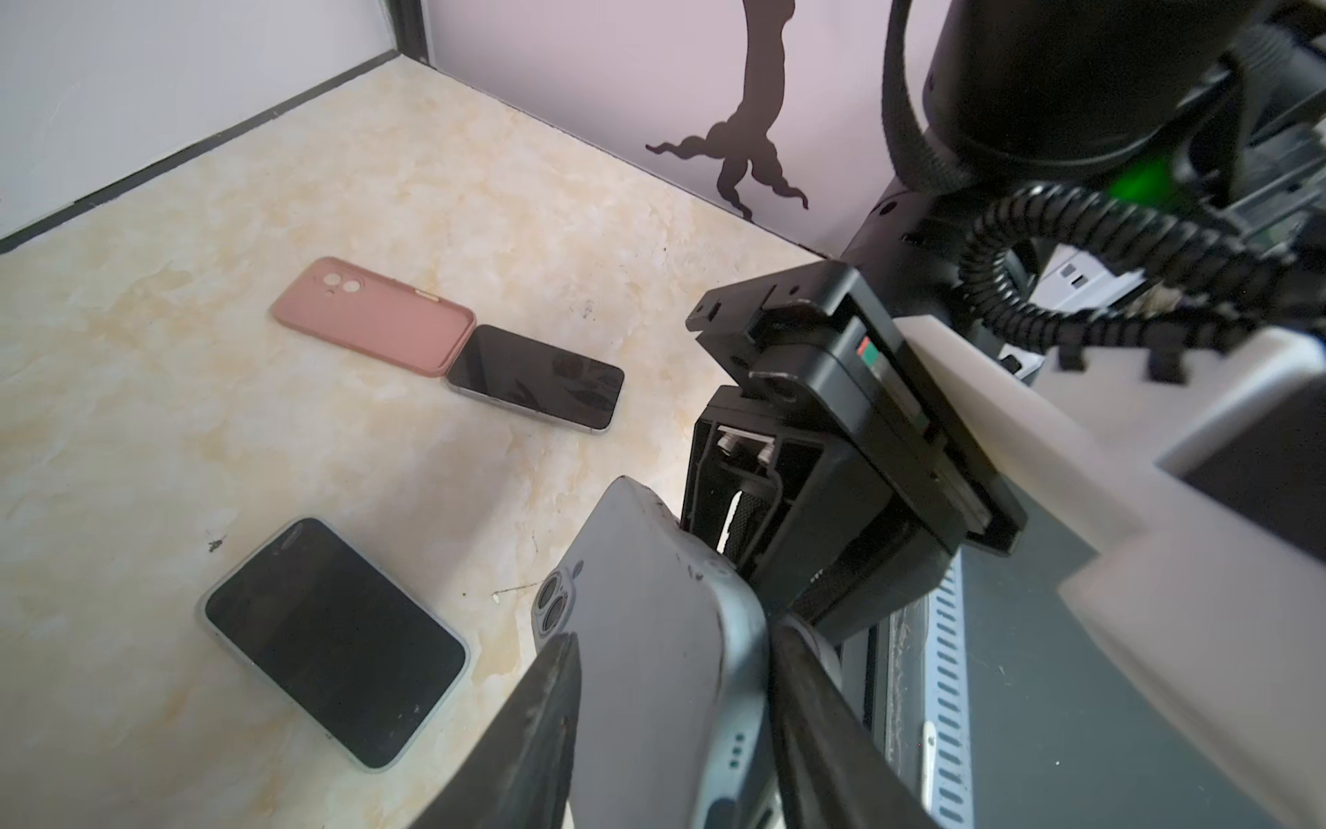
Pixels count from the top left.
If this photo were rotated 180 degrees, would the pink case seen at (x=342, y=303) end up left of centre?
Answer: No.
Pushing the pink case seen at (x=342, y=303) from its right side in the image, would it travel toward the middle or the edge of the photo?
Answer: The edge.
